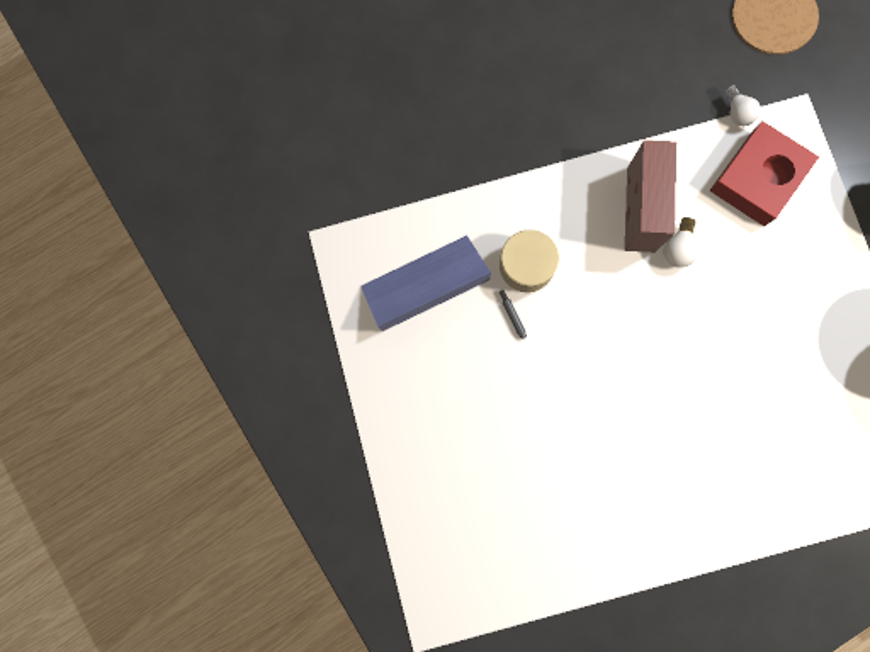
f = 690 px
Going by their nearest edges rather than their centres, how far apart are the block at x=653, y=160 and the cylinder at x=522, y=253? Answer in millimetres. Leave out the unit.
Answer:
69
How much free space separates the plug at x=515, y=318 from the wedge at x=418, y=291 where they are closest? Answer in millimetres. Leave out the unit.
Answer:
15
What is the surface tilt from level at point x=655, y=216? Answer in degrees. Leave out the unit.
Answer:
0
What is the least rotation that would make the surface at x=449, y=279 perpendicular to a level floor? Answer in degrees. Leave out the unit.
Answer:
59
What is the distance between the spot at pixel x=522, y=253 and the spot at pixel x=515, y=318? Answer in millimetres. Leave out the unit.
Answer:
63
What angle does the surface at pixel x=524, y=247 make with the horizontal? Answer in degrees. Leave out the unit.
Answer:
0
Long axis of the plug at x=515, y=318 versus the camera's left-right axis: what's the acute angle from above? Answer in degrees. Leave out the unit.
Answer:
65
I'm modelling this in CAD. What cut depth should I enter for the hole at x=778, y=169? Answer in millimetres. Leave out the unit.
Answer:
18
